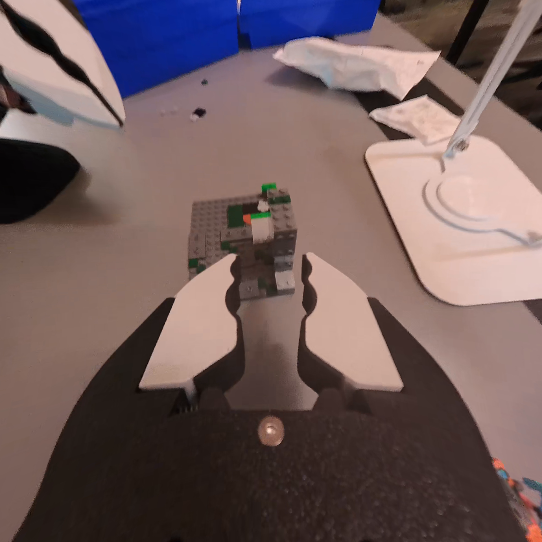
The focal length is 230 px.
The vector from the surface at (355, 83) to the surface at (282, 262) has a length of 34.1cm.
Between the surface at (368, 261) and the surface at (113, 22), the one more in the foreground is the surface at (368, 261).
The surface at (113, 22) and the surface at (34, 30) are 26.8cm apart.
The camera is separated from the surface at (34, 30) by 14.2cm.
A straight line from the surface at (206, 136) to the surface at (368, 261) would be 28.3cm long.
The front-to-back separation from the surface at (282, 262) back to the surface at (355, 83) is 15.9cm.
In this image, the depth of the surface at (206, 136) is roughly 32.7cm.
